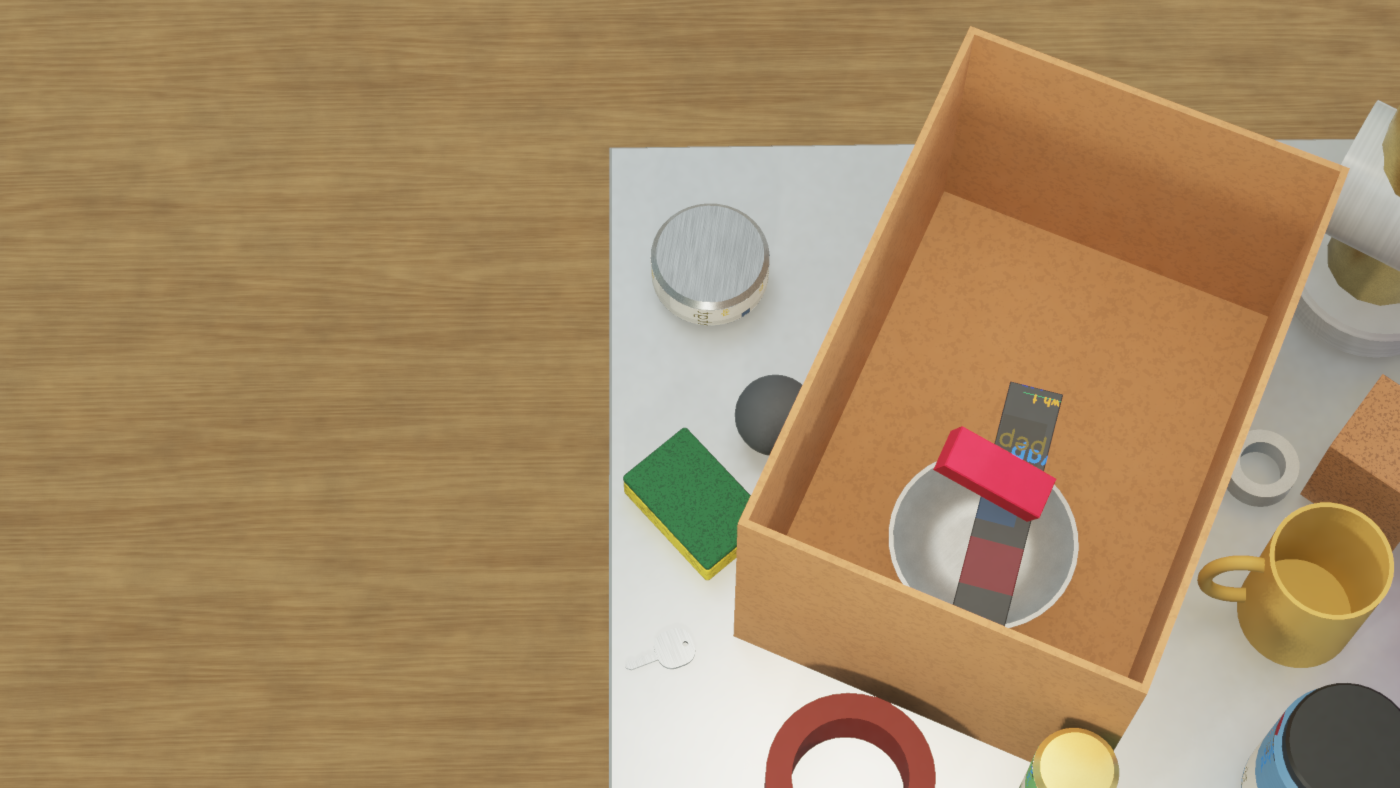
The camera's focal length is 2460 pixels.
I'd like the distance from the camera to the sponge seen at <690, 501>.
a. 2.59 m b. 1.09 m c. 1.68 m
c
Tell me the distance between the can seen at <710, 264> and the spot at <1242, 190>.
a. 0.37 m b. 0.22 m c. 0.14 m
a
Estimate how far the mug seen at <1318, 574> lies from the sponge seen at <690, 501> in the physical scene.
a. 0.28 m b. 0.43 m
b
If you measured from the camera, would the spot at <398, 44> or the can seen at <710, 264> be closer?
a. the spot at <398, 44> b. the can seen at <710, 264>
b
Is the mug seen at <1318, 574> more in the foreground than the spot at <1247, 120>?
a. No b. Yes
b
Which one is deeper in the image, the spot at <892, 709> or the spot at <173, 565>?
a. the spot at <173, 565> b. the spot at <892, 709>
a
